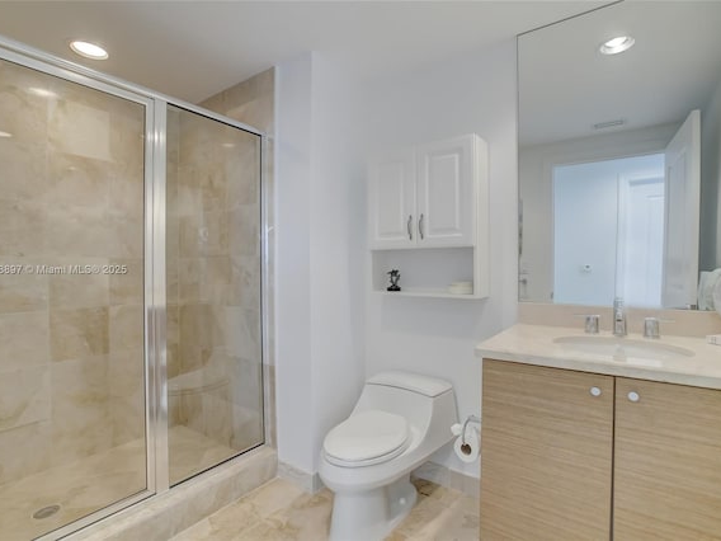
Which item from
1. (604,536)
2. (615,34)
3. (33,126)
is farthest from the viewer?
(33,126)

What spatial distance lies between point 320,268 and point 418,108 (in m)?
1.08

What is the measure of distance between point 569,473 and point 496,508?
29 cm

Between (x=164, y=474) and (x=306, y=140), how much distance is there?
5.87ft

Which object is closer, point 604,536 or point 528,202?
point 604,536

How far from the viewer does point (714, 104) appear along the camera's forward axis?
1.43m

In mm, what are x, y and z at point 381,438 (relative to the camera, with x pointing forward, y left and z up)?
(1706, -95, -749)

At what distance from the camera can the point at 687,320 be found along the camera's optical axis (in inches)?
58.7

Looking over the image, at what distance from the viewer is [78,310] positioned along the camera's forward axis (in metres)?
2.23

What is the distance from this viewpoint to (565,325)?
5.71 ft

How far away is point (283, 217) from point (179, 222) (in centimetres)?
54

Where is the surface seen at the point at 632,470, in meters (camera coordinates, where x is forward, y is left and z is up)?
(1.07, -0.78, -0.57)

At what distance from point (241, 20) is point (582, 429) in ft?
7.01

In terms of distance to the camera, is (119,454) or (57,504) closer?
(57,504)

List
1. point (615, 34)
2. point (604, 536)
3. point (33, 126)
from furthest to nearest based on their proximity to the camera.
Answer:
point (33, 126) → point (615, 34) → point (604, 536)

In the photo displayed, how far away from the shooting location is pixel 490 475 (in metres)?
1.31

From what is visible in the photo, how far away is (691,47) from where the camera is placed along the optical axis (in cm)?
148

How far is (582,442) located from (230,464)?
171 cm

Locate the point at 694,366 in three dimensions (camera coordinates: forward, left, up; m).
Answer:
(1.06, -0.94, -0.27)

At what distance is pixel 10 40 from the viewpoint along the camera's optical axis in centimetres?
141

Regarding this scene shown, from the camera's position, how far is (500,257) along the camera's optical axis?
6.31ft

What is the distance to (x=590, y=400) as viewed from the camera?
1.13 metres
